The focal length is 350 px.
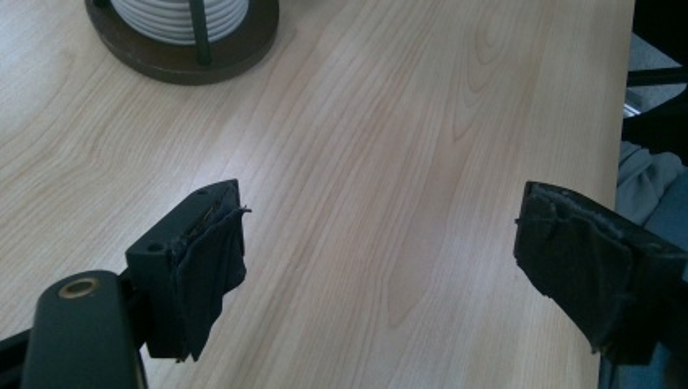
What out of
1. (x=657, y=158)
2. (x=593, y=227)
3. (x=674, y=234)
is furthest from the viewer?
(x=657, y=158)

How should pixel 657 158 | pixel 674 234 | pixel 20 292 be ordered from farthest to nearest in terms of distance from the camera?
pixel 657 158 → pixel 674 234 → pixel 20 292

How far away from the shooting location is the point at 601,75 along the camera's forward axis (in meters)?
0.296

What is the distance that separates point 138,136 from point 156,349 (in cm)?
14.9

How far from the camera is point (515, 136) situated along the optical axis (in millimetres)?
249

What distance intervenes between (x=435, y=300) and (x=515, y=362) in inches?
2.19

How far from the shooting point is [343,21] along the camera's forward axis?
247mm

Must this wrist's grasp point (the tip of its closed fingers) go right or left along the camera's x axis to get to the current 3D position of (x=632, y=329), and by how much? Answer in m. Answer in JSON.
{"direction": "right", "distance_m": 0.047}

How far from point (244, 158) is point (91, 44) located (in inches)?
4.25

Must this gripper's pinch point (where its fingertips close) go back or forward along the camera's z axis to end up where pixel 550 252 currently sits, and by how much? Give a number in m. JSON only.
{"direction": "back", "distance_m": 0.024}

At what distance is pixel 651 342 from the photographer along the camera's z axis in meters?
0.069

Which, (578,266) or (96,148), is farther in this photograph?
(96,148)

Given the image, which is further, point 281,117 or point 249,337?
point 281,117

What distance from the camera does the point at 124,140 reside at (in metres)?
0.183

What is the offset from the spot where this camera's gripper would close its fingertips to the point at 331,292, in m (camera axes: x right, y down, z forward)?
(-0.016, 0.049, 0.070)

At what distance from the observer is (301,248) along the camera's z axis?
0.186 metres

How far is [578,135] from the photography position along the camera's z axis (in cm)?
26.5

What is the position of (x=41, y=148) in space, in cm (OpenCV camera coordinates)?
(-14.9, -2.3, 17.2)

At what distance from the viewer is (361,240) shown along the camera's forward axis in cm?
19.5

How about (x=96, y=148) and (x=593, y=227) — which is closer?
(x=593, y=227)

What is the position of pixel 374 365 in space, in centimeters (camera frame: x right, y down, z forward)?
(1.5, 8.5, 17.5)

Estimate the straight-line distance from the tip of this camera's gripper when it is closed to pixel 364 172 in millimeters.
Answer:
100

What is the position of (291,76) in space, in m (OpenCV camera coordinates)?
(-0.033, -0.074, 0.221)

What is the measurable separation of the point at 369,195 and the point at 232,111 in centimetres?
9.3

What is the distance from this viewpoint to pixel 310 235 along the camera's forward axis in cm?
19.0

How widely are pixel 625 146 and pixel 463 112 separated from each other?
17.1cm

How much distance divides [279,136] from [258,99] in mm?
27
